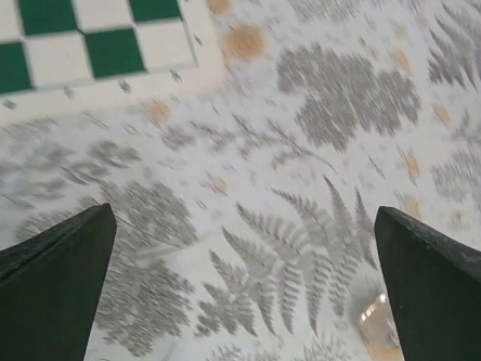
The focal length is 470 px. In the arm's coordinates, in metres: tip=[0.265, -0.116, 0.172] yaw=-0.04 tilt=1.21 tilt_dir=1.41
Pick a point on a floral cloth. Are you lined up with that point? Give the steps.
Floral cloth: pixel (384, 107)
Going straight down, the gripper lands at: (163, 264)
Error right in the image ≈ 0.173 m
Error up in the image ≈ 0.131 m
Image right, in the arm's axes = (cos(yaw), sin(yaw)) = (cos(-0.04), sin(-0.04)) = (0.999, -0.040)
Image up, in the arm's axes = (-sin(yaw), cos(yaw)) = (0.040, 0.999)
Move = error right × image right + error up × image up = 0.173 × (0.999, -0.040) + 0.131 × (0.040, 0.999) = (0.178, 0.124) m
Target = tip + move = (0.265, -0.116) + (0.178, 0.124) = (0.443, 0.008) m
Length of the move = √(0.178² + 0.124²) = 0.217 m
Lined up (within 0.02 m)? 0.217 ≥ 0.02, so no
